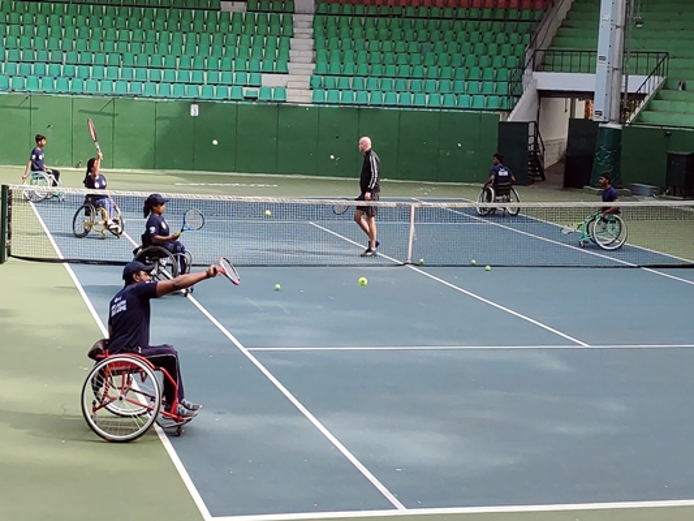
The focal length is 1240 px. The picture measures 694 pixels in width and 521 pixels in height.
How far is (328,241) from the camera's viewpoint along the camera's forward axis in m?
21.8

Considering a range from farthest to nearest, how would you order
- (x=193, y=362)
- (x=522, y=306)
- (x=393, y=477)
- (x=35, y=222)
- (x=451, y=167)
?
(x=451, y=167)
(x=35, y=222)
(x=522, y=306)
(x=193, y=362)
(x=393, y=477)

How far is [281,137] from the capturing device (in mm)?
35610

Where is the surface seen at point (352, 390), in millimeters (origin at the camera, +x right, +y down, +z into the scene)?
(48, 1192, 11399)

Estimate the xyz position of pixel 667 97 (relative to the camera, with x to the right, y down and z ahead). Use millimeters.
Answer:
(8942, -4562, 34675)

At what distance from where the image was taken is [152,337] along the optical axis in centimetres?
1315

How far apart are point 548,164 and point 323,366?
29.6m

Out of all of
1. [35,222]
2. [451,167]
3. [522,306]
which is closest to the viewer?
[522,306]

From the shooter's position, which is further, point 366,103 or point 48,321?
point 366,103

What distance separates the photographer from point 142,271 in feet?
32.1

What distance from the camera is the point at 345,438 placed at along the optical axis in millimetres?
9821

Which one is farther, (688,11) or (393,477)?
(688,11)

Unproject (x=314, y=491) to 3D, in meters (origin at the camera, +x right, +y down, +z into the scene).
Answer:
(-0.22, 1.58, 8.47)

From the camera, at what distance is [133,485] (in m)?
8.45

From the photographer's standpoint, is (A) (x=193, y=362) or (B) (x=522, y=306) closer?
(A) (x=193, y=362)

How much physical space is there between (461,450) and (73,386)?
12.0 ft

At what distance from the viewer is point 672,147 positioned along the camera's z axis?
3179 cm

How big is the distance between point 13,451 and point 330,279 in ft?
29.5

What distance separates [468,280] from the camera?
18079 mm

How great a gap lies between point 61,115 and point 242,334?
73.7 feet

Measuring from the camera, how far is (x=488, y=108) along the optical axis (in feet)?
121

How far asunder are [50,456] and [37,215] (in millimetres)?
14896

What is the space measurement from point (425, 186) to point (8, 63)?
12648 millimetres
